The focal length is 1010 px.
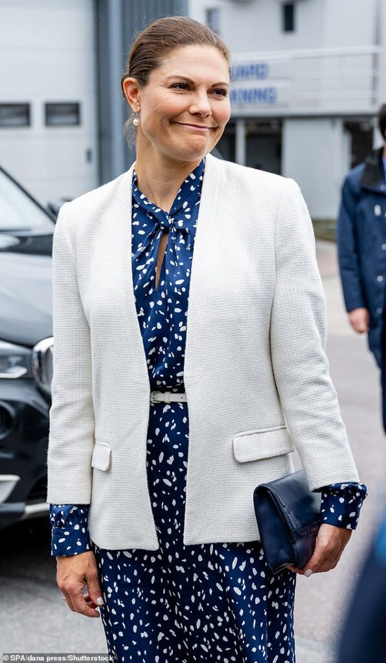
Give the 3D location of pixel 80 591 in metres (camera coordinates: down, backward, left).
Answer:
(0.59, -2.30, 0.26)

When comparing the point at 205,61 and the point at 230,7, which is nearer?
the point at 205,61

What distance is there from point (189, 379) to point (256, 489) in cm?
28

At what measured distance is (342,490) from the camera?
2.13 m

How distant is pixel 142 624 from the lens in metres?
2.29

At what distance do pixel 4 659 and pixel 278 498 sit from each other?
6.13 feet

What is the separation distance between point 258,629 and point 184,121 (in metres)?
1.10

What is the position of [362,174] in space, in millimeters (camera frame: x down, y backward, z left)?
(-850, -5461, -917)

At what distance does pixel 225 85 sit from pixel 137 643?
127cm

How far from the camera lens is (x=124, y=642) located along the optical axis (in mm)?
2309

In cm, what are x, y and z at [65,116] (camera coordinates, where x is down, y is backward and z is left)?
(-244, -1144, 145)

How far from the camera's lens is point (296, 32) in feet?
88.2

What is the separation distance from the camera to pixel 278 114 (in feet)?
82.3

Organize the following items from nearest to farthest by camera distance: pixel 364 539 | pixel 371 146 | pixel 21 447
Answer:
pixel 364 539, pixel 21 447, pixel 371 146

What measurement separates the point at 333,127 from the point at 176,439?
22.8 m

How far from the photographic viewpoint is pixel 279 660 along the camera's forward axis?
2268 mm

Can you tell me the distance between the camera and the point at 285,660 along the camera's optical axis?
2.27 metres

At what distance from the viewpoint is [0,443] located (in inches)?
153

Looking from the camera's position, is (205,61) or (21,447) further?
(21,447)

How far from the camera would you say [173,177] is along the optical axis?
7.47 ft

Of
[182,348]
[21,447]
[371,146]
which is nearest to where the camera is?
[182,348]

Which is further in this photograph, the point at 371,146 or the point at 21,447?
the point at 371,146

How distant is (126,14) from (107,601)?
362 inches
